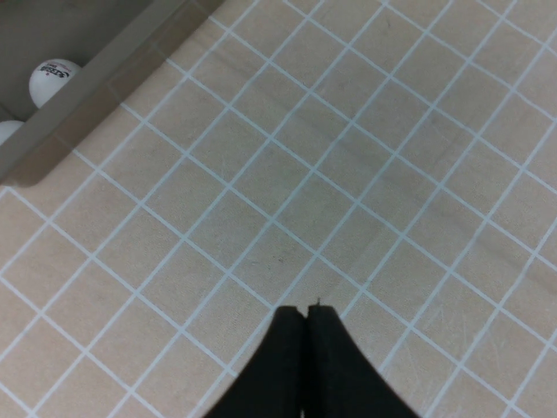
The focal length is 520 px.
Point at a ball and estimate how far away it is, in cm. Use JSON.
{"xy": [55, 71], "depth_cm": 32.7}
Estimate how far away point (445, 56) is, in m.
0.395
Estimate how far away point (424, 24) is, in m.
0.401
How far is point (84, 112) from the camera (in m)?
0.314
